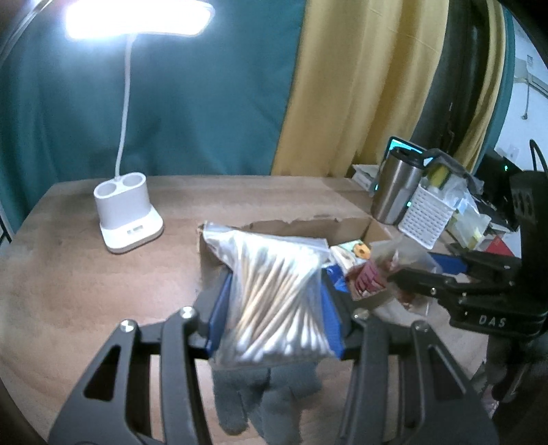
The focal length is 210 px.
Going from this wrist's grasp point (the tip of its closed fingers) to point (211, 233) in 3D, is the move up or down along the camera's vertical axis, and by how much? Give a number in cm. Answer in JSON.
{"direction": "up", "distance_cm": 2.8}

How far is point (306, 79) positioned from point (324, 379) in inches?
19.42

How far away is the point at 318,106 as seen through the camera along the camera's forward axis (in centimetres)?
40.6

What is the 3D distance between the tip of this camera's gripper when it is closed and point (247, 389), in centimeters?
11.1

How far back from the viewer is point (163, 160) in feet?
1.330

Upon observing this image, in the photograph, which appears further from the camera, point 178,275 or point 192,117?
point 192,117

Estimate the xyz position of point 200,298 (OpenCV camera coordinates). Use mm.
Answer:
(-33, 35, 87)

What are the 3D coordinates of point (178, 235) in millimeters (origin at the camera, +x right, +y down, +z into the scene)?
(-145, 22, 297)

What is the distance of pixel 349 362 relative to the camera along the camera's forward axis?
185 mm

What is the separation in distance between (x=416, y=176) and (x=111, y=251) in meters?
0.552

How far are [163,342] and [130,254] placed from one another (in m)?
0.250

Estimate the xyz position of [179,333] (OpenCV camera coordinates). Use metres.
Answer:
(-0.034, 0.040, 0.062)

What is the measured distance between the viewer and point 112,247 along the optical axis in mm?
230

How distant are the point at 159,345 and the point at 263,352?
4.8cm

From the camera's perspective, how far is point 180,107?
0.337 m

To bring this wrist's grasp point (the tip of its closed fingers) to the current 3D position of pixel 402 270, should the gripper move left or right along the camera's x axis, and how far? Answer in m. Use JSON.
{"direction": "right", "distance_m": 0.106}

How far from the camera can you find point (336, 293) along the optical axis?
91 millimetres

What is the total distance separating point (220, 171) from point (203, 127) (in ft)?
0.384

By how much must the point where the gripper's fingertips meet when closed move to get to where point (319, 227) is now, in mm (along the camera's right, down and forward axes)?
(61, -27, 147)

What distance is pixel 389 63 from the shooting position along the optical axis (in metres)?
0.393

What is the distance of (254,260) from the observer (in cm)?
10.9

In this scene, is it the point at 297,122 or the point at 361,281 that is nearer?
the point at 361,281

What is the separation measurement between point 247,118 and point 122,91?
0.275m

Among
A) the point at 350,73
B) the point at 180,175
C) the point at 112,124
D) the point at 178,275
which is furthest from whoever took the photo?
the point at 180,175

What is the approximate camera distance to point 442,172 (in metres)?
0.320

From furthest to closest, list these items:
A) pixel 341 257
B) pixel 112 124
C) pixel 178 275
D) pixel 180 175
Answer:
pixel 180 175
pixel 112 124
pixel 341 257
pixel 178 275

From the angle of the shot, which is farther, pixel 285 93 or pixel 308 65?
pixel 285 93
